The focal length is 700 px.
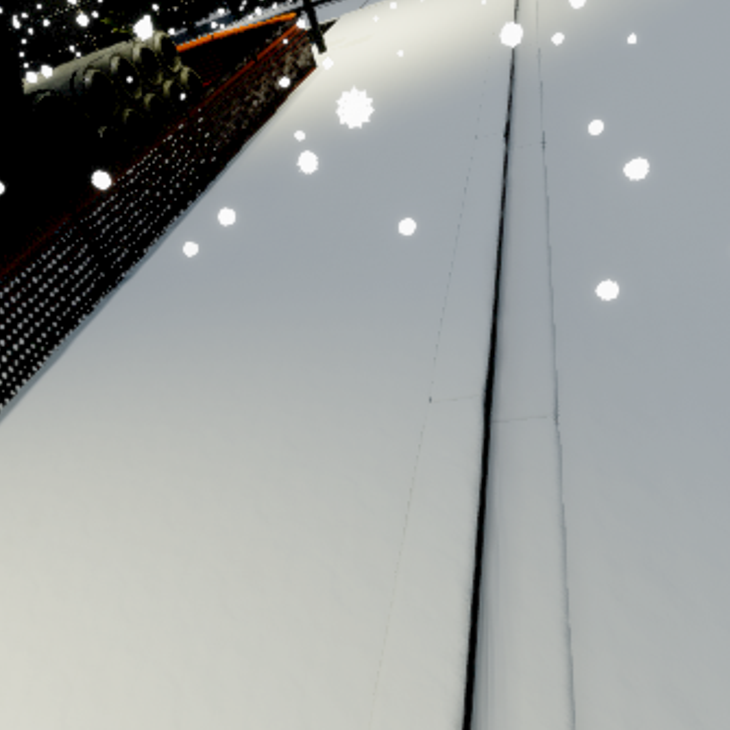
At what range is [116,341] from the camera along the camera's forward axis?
6803mm

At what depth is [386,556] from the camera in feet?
11.3

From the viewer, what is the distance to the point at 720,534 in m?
3.30

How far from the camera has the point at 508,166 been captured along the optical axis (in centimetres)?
793

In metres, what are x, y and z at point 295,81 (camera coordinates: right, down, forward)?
(-1.44, -5.72, 14.69)

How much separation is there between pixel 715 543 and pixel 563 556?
2.28 feet

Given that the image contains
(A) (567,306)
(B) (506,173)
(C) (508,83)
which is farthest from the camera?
(C) (508,83)

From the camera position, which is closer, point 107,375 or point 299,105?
point 107,375

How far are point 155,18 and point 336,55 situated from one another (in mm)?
23883

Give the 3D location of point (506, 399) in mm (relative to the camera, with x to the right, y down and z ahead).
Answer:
(908, 239, 4511)

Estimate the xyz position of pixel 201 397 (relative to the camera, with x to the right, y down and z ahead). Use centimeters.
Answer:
(-126, 27, 534)

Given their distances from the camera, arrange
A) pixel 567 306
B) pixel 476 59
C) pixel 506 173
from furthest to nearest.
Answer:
pixel 476 59 → pixel 506 173 → pixel 567 306

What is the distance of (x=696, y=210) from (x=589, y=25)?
796cm

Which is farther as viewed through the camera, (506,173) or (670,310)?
(506,173)

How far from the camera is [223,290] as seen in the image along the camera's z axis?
700 cm

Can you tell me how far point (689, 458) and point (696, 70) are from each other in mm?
6884

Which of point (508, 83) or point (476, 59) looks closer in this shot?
point (508, 83)

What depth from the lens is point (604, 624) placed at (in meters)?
3.09

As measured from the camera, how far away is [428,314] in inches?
211

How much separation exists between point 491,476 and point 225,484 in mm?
1646

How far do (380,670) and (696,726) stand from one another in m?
1.25

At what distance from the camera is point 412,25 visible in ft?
54.5

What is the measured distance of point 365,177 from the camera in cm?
857
